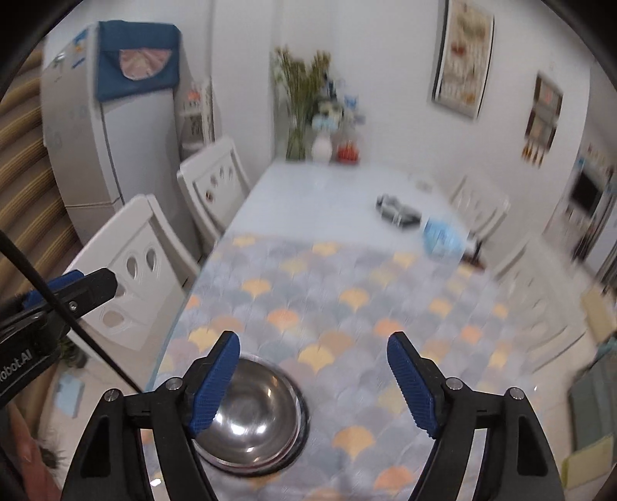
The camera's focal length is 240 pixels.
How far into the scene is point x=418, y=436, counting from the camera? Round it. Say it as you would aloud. twenty-seven centimetres
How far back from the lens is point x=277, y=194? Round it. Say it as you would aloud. seventy-six centimetres
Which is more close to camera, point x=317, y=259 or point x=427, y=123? point x=317, y=259
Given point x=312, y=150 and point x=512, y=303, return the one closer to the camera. point x=512, y=303
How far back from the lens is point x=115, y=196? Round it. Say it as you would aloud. sixty-nine centimetres
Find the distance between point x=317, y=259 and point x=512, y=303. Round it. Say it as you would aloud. sixty centimetres
